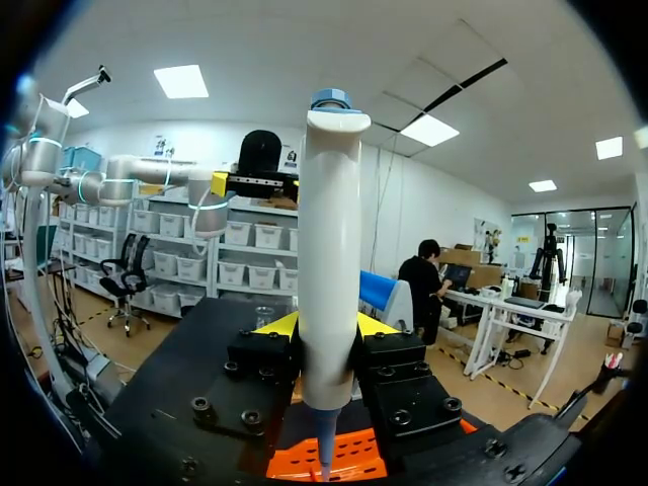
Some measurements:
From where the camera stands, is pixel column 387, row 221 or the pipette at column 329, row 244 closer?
That's the pipette at column 329, row 244.
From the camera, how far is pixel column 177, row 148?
Pixel column 177, row 148 sits about 223.0 cm away.
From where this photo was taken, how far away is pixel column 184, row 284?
It's 213.6 cm away.
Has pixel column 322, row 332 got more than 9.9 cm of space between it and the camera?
Nope
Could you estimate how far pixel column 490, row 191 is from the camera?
Estimated at 386.1 cm.
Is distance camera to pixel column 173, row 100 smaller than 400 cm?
Yep
